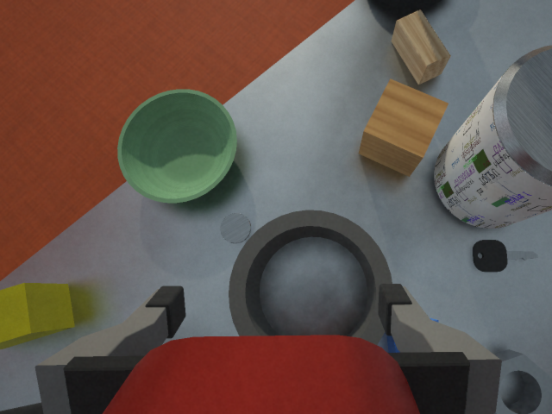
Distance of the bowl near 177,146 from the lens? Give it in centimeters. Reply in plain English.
The distance between the lens and the bowl near 177,146 is 30.0 cm.
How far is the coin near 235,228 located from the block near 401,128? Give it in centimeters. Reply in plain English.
The vector from the coin near 235,228 to the block near 401,128 has a length of 13.5 cm.
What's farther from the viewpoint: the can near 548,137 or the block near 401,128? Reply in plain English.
Of the two, the can near 548,137 and the block near 401,128, the farther is the block.
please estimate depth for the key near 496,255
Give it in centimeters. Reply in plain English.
The photo places the key near 496,255 at a depth of 25.2 cm.
